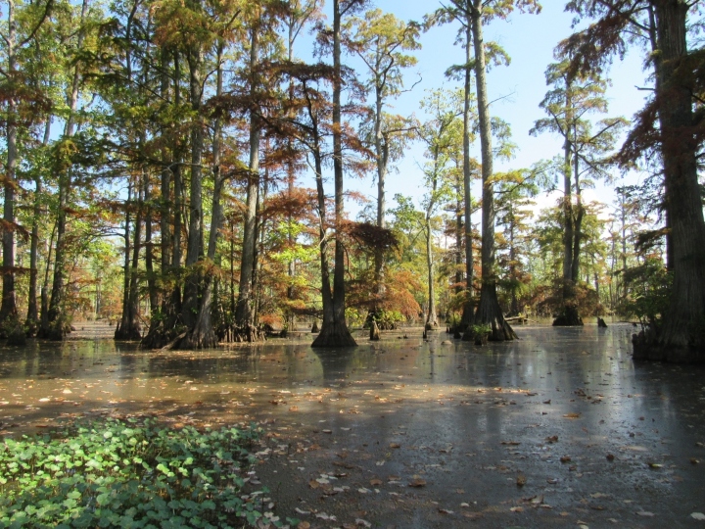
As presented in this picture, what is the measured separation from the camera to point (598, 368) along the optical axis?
9594 millimetres

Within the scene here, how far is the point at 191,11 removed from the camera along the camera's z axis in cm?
1548

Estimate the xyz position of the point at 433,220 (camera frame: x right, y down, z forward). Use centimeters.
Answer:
(531, -286, 3186)

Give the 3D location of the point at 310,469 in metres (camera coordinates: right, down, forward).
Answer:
(-0.33, 1.65, 3.90)

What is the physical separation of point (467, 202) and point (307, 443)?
65.1 feet

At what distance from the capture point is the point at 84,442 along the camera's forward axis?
3.79 meters

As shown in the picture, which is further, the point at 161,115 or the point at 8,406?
the point at 161,115

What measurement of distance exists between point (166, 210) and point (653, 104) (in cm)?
1543

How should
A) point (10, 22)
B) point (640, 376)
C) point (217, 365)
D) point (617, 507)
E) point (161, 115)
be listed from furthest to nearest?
point (10, 22)
point (161, 115)
point (217, 365)
point (640, 376)
point (617, 507)

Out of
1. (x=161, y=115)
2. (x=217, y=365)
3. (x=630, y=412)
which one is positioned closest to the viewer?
(x=630, y=412)

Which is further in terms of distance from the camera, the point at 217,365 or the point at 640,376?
the point at 217,365

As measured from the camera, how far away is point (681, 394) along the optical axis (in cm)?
679

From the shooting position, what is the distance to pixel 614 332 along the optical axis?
21.5 metres

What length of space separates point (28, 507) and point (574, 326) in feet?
93.6

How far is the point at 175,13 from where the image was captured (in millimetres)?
15258

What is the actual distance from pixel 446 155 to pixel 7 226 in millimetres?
22844

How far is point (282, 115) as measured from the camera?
16.3m

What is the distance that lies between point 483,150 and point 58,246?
57.5 ft

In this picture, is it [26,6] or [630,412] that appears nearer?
[630,412]

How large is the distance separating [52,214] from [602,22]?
21501mm

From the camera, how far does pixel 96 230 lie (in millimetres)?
20625

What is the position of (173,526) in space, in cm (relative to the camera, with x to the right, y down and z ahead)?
(-88, 129, 239)

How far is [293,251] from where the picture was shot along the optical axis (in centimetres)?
2086
